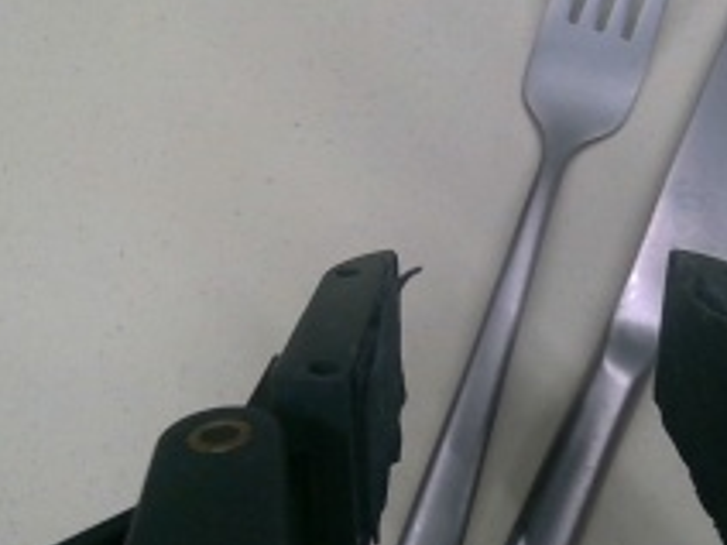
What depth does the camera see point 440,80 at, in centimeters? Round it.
15
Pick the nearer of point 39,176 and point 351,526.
point 351,526
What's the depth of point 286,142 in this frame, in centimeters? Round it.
16
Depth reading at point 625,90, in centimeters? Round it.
15
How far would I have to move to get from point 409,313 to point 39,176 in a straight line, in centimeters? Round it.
8
